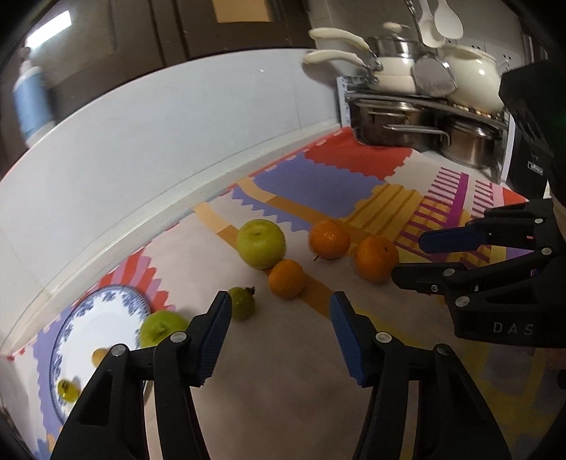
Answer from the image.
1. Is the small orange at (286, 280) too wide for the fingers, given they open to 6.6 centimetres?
No
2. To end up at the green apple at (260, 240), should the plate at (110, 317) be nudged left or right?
Right
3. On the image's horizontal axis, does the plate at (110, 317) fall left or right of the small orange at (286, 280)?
Left
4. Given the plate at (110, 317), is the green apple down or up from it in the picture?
Up
